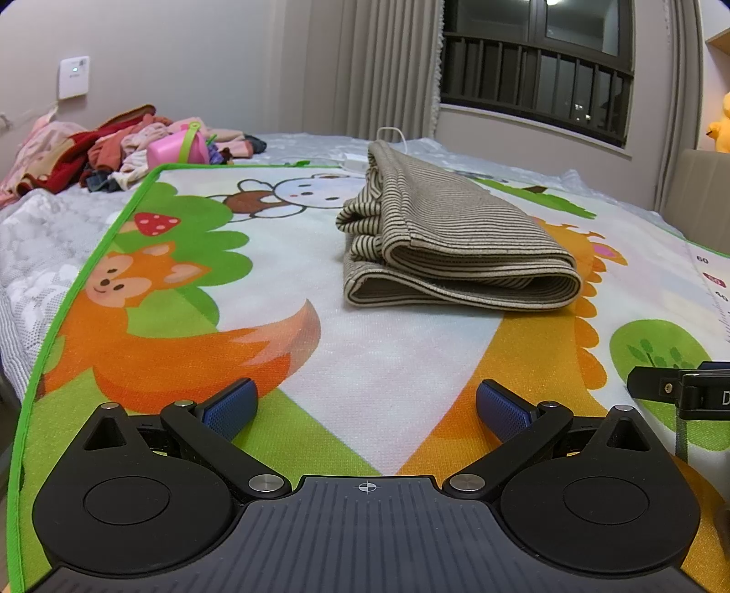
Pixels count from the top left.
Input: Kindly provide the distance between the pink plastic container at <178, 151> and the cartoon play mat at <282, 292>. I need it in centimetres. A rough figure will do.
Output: 40 centimetres
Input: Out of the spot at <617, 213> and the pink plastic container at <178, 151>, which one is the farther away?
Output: The spot at <617, 213>
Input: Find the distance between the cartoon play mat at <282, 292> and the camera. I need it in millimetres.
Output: 222 millimetres
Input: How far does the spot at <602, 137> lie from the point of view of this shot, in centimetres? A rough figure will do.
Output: 151 centimetres
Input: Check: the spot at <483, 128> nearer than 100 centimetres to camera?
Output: No
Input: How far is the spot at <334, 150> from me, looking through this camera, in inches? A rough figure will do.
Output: 35 inches
